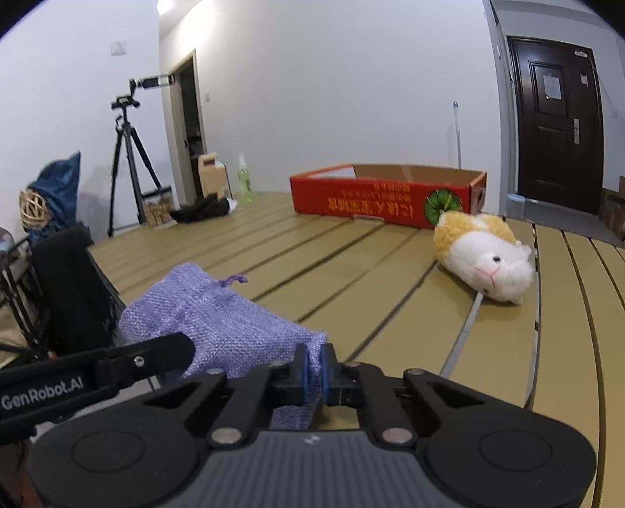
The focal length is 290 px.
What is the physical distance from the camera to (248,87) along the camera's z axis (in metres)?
2.100

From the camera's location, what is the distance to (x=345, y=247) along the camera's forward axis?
363 mm

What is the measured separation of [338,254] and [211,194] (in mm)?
446

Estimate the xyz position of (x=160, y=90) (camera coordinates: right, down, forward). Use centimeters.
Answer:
(-80.3, -100.6, 113.5)

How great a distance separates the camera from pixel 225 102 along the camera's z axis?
7.829 ft

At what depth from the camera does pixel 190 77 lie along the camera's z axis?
112.37 inches

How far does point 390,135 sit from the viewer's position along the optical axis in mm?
1532

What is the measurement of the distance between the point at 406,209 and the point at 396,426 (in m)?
0.386

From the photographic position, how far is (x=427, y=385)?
3.13 inches

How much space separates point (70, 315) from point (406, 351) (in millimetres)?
1132

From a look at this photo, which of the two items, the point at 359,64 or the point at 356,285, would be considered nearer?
the point at 356,285

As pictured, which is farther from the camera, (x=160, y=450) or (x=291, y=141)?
(x=291, y=141)

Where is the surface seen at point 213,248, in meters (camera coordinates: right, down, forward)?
(-0.150, -0.049, 0.419)

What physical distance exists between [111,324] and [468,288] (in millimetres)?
1173

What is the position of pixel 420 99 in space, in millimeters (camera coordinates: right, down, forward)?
(598, -1013, 1308)

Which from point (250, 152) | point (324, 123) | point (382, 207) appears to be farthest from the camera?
point (250, 152)

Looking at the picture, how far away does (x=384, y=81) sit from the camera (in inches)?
54.54

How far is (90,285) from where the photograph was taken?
84.3 cm

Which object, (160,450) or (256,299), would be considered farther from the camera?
(256,299)

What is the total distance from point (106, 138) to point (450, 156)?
5.849 ft

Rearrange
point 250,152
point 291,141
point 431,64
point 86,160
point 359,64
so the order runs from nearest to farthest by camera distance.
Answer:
point 86,160
point 431,64
point 359,64
point 291,141
point 250,152

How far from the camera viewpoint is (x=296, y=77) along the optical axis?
5.756 feet

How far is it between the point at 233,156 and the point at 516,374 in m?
2.950
